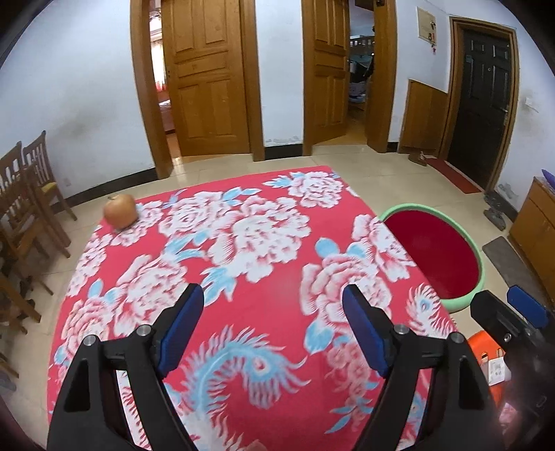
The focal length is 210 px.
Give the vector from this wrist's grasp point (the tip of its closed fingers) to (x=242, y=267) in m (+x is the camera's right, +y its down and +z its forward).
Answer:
(-0.040, 0.014, 0.137)

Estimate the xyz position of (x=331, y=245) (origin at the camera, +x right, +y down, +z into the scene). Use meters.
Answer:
(0.079, 0.023, 0.291)

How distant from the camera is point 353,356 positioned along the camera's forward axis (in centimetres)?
17.4

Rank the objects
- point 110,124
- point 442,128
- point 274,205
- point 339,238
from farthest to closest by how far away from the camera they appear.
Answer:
point 442,128 > point 110,124 > point 274,205 > point 339,238

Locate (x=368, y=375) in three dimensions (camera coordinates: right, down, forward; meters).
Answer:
(0.091, 0.141, 0.156)

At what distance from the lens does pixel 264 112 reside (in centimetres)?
156.4

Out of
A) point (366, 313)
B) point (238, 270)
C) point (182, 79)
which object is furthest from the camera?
point (182, 79)

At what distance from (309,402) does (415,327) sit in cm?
14.3

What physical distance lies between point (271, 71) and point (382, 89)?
116.9cm

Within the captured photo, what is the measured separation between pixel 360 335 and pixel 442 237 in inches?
17.23

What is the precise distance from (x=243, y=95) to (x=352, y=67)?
315.4 cm

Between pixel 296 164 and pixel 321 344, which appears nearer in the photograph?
pixel 321 344

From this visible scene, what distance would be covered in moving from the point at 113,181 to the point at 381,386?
227.4 cm

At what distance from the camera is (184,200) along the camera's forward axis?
0.399m

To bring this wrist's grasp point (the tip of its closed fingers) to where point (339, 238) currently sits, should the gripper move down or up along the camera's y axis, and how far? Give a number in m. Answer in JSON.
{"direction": "up", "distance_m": 0.022}

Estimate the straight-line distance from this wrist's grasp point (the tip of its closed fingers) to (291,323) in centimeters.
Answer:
10.2

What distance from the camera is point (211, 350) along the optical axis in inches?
7.29

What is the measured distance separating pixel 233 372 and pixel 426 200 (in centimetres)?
172.0

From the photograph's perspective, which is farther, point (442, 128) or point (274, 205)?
point (442, 128)

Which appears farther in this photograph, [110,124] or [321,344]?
[110,124]

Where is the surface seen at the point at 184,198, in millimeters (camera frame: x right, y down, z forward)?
(-186, -64, 406)

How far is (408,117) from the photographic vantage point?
1744 mm

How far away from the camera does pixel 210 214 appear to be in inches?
14.08

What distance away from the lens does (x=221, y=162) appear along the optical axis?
187.7cm

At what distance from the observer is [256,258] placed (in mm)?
280

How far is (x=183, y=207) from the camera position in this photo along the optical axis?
381 mm

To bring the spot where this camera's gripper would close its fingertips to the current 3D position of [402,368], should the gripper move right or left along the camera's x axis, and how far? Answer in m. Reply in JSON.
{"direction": "right", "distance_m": 0.042}
